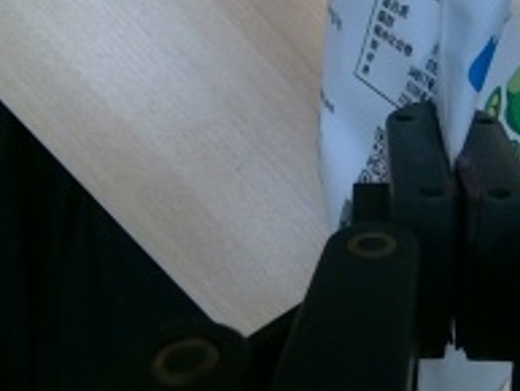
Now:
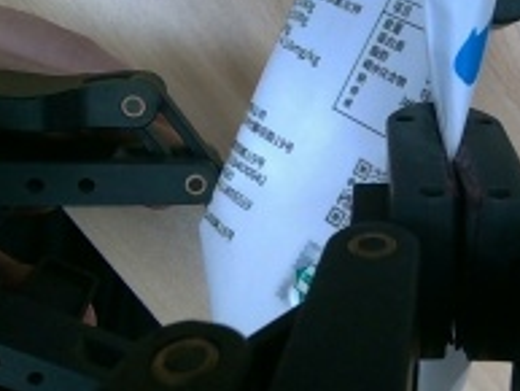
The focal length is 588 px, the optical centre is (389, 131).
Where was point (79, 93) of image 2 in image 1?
moved
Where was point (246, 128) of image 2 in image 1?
moved
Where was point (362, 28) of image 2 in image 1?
moved
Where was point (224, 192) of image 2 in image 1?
moved
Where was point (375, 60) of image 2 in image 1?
moved
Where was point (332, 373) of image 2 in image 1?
on the gripper
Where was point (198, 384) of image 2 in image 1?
on the gripper
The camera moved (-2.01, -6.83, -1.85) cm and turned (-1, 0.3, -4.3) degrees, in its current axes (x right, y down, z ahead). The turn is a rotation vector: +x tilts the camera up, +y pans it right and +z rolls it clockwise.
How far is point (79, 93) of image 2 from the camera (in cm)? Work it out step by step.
Same point in image 1: it moved, so can't triangulate
Depth by eye ≈ 12.4 cm
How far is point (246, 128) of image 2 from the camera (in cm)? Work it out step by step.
Same point in image 1: it moved, so can't triangulate
Depth by eye ≈ 13.7 cm
